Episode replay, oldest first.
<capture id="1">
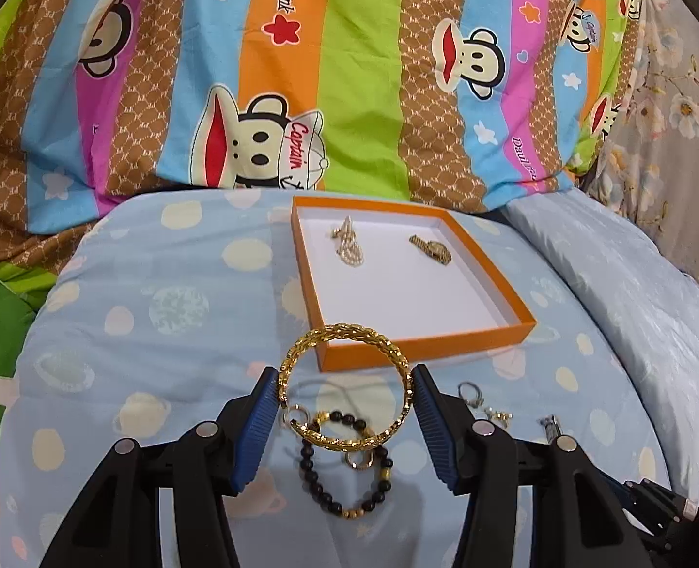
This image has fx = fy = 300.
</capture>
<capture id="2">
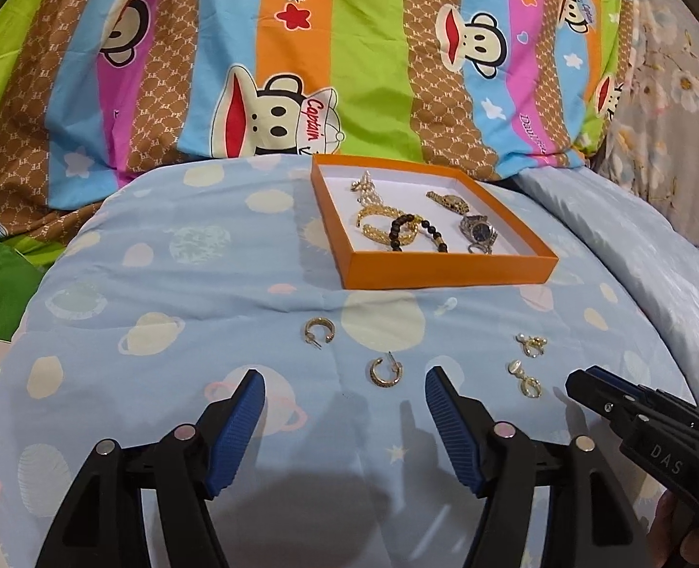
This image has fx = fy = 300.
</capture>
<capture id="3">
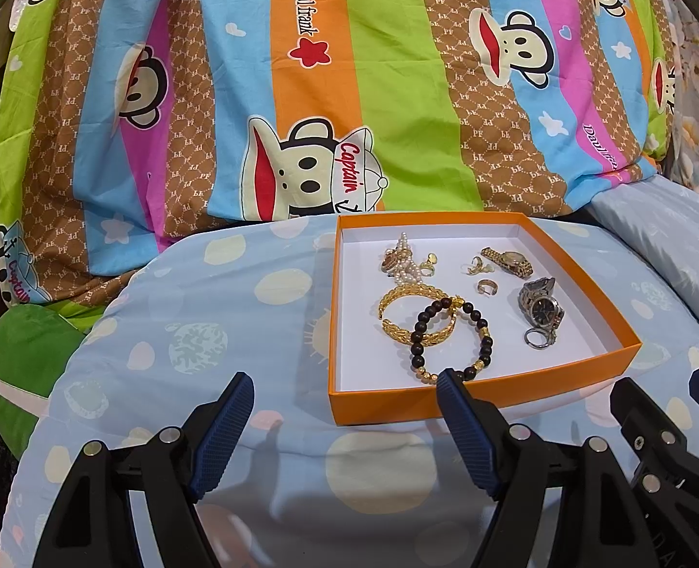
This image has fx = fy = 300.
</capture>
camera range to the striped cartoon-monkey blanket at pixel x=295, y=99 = 381 millimetres.
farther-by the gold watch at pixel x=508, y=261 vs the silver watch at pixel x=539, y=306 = 56 millimetres.
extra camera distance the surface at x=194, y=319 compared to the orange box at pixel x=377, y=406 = 92 millimetres.
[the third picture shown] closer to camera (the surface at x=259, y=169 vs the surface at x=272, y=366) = The surface at x=272, y=366.
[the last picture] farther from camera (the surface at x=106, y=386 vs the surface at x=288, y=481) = The surface at x=106, y=386.
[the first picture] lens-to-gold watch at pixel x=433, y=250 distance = 336 millimetres.
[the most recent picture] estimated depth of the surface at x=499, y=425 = 73 millimetres.
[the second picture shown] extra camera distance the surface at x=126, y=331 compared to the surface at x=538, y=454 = 83 millimetres.
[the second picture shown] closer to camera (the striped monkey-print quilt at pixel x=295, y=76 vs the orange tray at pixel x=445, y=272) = The orange tray.
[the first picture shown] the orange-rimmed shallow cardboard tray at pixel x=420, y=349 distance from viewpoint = 210 millimetres.
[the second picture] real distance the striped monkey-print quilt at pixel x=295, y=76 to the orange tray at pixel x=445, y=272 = 414 millimetres.
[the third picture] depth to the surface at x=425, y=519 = 101 millimetres.
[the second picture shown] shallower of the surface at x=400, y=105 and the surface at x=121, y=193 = The surface at x=121, y=193.
